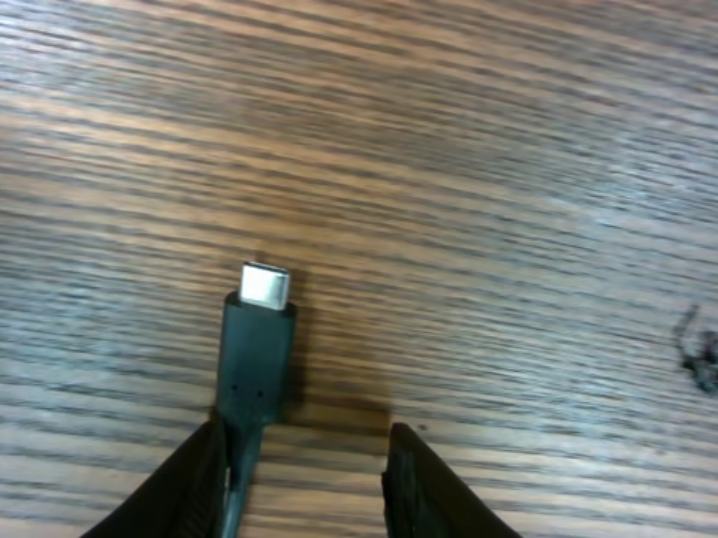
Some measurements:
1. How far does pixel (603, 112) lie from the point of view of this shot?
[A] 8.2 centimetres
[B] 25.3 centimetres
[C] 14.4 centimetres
A
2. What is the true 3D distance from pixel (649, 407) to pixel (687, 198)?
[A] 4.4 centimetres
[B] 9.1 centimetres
A
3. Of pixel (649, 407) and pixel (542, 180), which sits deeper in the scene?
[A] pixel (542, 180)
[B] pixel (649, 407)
B
